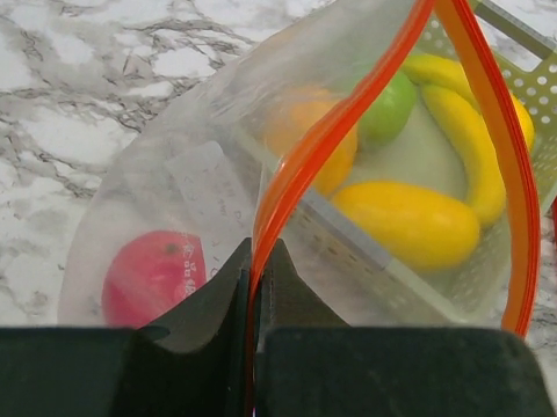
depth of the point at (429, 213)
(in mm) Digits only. 329
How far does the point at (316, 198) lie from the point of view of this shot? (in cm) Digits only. 29.3
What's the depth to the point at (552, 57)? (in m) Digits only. 0.405
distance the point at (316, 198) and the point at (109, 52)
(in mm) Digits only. 262
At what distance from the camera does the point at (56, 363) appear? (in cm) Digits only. 3.2
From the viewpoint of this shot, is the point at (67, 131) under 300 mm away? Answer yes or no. No
